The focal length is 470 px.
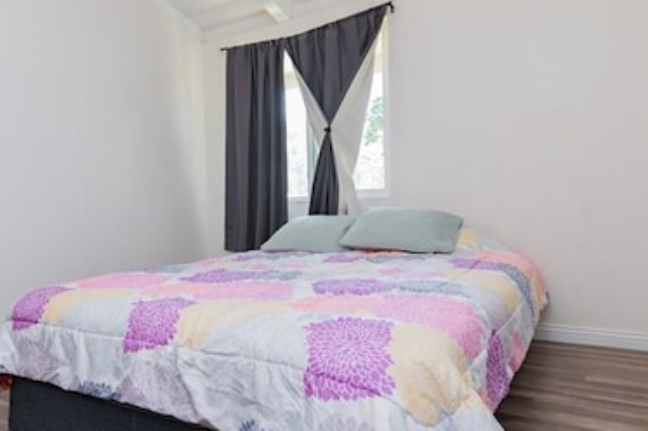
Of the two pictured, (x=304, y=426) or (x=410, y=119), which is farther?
(x=410, y=119)

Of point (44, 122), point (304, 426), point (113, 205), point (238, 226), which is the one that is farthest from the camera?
point (238, 226)

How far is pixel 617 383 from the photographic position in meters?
2.33

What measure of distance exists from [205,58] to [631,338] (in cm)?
369

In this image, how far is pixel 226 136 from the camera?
389 centimetres

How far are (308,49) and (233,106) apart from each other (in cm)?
79

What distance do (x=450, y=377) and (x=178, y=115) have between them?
3406 millimetres

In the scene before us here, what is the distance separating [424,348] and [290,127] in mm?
2861

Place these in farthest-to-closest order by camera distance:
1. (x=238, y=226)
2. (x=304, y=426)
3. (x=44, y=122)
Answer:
(x=238, y=226) → (x=44, y=122) → (x=304, y=426)

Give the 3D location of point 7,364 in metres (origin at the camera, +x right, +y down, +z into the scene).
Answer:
(-1.17, 0.55, 1.61)

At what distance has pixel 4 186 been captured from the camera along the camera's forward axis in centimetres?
246

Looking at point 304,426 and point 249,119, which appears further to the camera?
point 249,119

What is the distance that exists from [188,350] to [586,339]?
98.6 inches

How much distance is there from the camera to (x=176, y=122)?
3843 mm

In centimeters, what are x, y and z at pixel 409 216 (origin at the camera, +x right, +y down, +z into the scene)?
(47, 0, 280)

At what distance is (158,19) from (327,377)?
3566 mm

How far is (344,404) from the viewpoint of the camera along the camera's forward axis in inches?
40.8

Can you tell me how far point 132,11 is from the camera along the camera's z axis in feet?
11.2

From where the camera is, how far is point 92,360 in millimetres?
1429

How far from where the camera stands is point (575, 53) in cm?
289

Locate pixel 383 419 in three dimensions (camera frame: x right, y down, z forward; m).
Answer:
(0.11, 0.41, 0.99)

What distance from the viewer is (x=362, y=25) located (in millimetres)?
3315

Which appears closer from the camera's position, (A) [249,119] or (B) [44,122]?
(B) [44,122]
